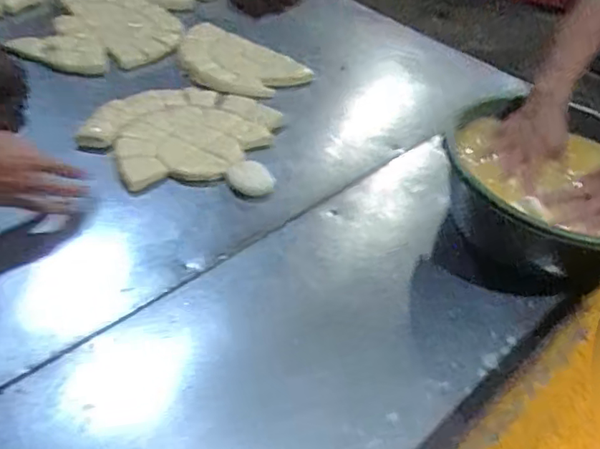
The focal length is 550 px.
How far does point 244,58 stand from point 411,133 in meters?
0.326

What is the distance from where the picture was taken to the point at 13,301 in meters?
0.607

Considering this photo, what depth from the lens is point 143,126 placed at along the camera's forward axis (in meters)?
0.833

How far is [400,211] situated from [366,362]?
0.269m

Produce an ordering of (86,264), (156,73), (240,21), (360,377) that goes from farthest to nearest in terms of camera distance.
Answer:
(240,21), (156,73), (86,264), (360,377)

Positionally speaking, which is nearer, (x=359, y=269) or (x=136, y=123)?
(x=359, y=269)

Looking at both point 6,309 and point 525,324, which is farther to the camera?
point 525,324

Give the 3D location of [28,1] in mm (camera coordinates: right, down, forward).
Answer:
(-538, -443, 1101)

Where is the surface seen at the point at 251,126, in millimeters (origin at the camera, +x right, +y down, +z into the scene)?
(-75, -151, 856)

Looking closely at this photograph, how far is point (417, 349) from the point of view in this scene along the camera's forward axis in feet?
2.038

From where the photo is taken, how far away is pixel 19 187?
644 millimetres

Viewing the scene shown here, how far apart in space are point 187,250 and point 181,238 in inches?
0.83

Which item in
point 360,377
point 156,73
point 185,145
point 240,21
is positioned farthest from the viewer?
point 240,21

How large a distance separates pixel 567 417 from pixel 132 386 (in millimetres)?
435

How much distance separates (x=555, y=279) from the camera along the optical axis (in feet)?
2.223

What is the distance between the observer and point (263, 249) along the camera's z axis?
2.295ft

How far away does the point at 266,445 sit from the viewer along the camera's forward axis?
52.4 cm

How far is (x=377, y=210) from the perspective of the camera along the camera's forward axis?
800 mm

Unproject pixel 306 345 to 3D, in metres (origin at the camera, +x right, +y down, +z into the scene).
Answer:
(0.007, 0.134, 0.611)

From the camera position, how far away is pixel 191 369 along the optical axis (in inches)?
22.62

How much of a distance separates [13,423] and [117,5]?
2.896 ft

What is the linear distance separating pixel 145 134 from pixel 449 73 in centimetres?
87.2

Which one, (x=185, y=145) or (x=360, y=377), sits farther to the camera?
(x=185, y=145)
